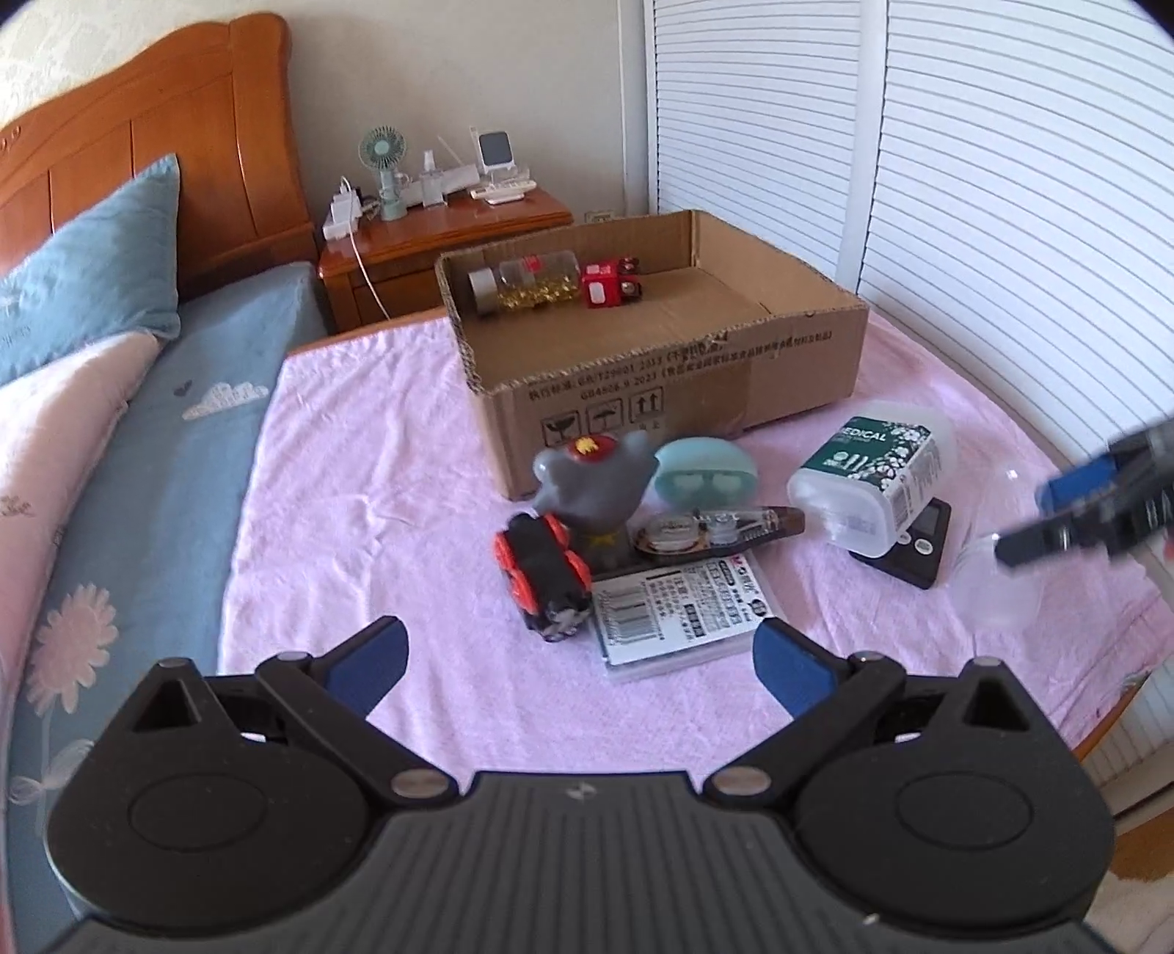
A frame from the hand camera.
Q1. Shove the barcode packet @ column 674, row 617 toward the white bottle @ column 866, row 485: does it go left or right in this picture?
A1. right

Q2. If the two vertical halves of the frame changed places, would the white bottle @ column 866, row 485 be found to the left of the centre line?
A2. yes

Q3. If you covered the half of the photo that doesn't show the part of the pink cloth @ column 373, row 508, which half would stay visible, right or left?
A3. left

